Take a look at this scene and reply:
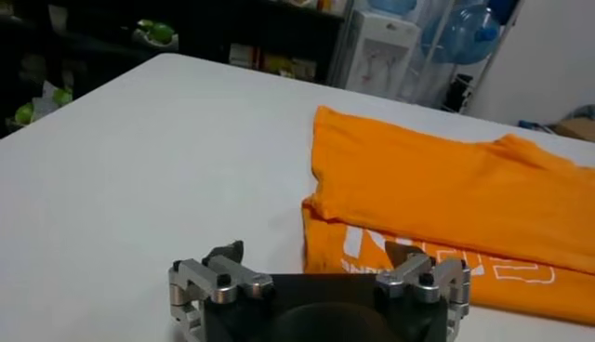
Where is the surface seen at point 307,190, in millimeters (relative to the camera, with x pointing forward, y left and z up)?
(302, -7, -17)

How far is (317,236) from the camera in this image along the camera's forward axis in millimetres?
243

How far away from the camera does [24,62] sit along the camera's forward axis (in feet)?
5.74

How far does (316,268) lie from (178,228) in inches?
4.18

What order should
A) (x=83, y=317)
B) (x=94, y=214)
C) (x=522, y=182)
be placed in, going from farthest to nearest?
(x=522, y=182)
(x=94, y=214)
(x=83, y=317)

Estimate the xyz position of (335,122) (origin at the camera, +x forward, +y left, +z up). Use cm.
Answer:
(44.2, -5.0, 7.4)

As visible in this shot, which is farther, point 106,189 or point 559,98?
point 559,98

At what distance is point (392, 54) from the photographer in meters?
1.56

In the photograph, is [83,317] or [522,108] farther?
[522,108]

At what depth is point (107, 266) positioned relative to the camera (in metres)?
0.19

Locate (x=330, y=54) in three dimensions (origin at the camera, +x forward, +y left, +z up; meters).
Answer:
(1.834, -0.182, 0.718)

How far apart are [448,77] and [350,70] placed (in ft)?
2.67

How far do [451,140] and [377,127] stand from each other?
12.8 centimetres

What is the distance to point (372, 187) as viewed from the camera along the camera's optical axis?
0.33 meters

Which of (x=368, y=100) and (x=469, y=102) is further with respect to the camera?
(x=469, y=102)

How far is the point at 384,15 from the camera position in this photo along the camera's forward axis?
1.53 m

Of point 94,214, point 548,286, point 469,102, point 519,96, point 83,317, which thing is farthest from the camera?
point 519,96

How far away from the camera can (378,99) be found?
611 millimetres

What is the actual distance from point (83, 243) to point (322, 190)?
0.632 ft

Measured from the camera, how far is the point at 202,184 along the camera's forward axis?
27.7 centimetres

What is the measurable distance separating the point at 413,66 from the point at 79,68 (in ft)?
6.41

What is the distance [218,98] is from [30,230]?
29.7cm

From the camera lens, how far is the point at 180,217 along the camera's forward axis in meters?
0.24
